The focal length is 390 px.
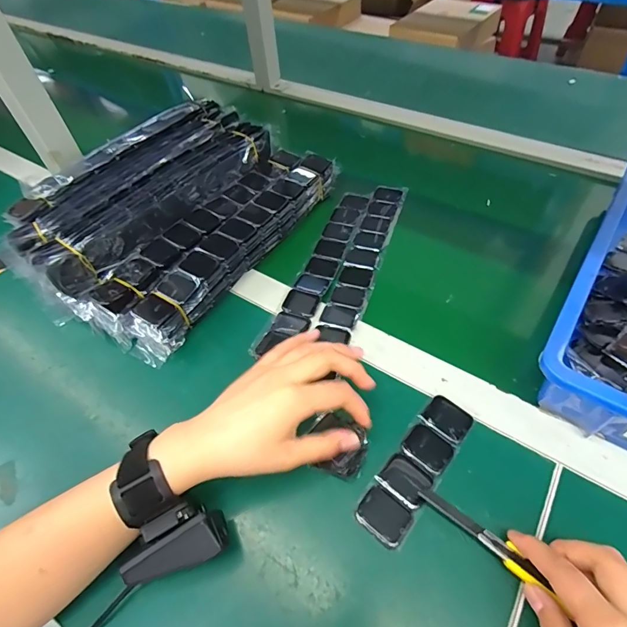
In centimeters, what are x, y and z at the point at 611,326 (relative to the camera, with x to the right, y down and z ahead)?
(28.8, 1.2, 37.7)

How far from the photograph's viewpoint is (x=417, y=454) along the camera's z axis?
33.7 centimetres

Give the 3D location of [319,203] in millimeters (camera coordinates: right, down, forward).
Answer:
(9, -158, 559)

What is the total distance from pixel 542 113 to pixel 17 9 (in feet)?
5.439

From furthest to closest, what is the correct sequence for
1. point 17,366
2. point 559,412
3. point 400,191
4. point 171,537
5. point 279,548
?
point 17,366 → point 400,191 → point 559,412 → point 279,548 → point 171,537

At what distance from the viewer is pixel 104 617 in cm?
28.6

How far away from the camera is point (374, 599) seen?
28.6cm

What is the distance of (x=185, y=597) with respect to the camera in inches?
11.72

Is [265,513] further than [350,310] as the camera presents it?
No

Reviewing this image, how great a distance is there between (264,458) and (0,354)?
1.175 meters

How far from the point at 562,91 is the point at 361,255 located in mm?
576

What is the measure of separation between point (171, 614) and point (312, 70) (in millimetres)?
913

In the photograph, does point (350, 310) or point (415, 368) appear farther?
point (350, 310)

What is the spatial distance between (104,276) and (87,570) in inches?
10.72

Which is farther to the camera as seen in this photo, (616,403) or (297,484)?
(297,484)

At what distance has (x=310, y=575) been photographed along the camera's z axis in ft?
0.972

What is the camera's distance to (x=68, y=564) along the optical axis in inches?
11.05

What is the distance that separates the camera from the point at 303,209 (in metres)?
0.526

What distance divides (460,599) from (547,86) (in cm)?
84.4

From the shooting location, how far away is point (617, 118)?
0.683 metres

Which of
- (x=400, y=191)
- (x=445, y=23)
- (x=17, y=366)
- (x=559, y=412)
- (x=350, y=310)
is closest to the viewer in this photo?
(x=559, y=412)

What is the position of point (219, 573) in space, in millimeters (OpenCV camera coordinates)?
(-71, 196, 304)

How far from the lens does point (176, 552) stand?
277 mm
